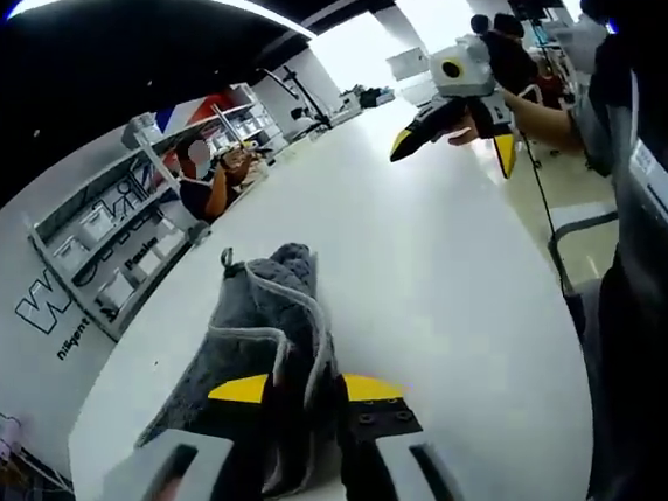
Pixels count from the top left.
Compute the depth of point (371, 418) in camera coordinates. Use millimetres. approximately 71 mm
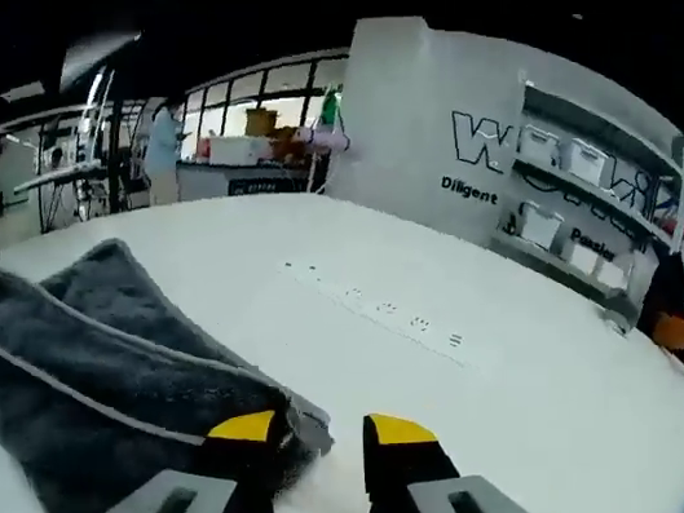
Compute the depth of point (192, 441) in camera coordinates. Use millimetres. approximately 98 mm
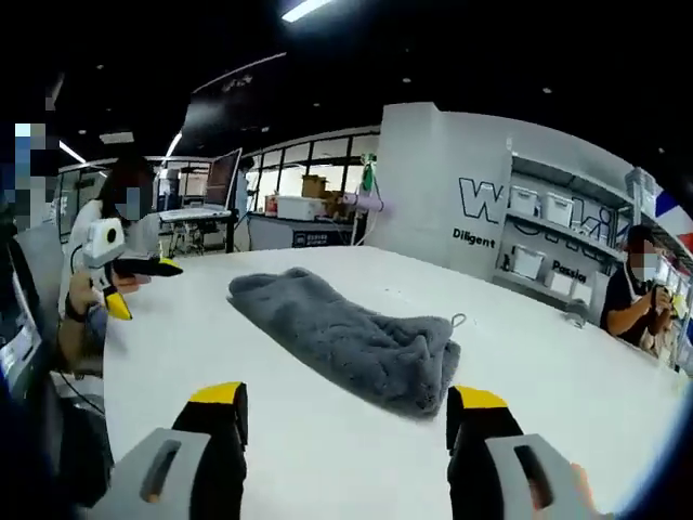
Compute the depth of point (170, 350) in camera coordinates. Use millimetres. approximately 216 mm
